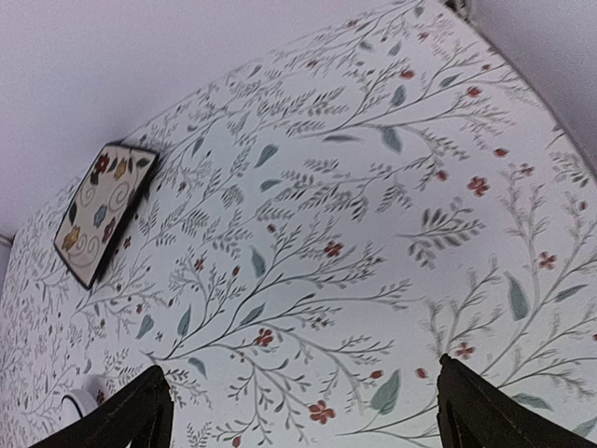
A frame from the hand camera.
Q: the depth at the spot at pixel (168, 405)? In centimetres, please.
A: 9.2 cm.
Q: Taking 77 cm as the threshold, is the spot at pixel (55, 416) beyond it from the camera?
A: No.
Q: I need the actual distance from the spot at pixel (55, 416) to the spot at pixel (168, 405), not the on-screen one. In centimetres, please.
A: 44.3 cm.
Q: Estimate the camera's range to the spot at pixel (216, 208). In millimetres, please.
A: 325 mm.
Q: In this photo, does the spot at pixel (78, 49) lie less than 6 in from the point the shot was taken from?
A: No.
